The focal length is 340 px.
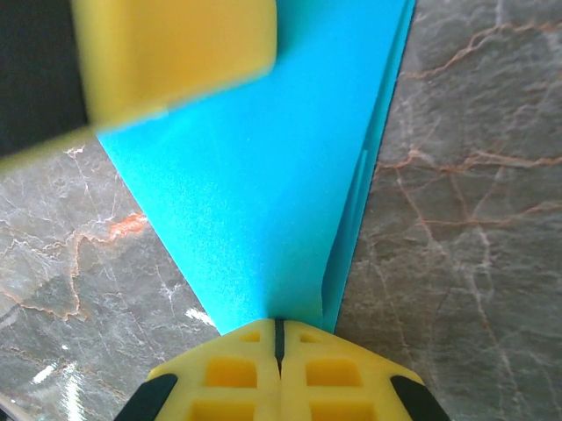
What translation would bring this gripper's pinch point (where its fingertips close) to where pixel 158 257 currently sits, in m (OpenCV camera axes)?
(-0.041, -0.019, 0.016)

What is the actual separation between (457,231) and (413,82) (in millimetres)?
28

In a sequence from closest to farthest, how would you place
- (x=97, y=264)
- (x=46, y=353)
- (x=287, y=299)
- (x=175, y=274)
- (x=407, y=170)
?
(x=407, y=170), (x=287, y=299), (x=175, y=274), (x=97, y=264), (x=46, y=353)

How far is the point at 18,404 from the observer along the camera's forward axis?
0.240 m

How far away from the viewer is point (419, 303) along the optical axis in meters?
0.072

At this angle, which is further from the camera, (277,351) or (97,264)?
(97,264)

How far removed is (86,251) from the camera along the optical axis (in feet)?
0.425

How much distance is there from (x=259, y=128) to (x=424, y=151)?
0.035 metres

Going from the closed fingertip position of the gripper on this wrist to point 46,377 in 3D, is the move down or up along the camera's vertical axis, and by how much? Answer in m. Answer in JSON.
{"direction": "down", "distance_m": 0.063}

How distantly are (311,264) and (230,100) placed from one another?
0.042 meters

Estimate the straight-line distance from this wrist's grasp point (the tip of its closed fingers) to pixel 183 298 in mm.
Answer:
37

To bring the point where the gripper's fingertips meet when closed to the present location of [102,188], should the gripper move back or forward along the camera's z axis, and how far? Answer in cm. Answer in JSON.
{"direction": "forward", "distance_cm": 1.9}

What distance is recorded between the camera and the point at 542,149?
5.4 centimetres

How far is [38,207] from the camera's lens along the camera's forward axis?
0.137m

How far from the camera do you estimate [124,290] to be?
0.126 m

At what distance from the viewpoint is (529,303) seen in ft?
0.202

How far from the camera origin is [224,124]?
80 millimetres

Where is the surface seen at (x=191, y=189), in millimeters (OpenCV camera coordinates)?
(-25, -5, 92)

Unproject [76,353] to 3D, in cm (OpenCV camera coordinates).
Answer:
(-10.1, 7.0, 16.5)

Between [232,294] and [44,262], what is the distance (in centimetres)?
10.6

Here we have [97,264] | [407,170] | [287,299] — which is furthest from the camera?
[97,264]

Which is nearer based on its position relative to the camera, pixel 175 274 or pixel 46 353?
pixel 175 274

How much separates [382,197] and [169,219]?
0.063 metres

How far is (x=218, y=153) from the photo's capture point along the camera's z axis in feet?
0.275

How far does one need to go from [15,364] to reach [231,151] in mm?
236

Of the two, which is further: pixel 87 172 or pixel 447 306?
pixel 87 172

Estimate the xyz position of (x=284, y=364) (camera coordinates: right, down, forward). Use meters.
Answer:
(0.000, 0.031, 0.067)
